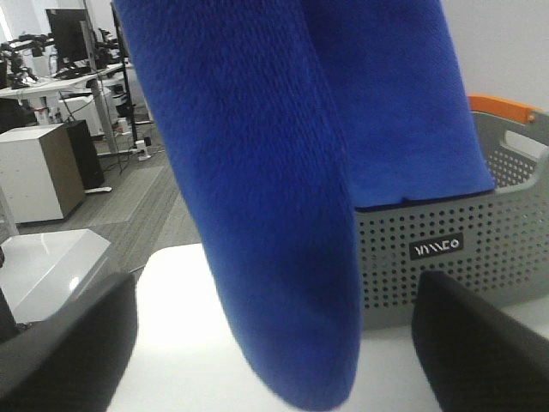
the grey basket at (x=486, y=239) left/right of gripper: right
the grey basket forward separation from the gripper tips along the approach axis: 29cm
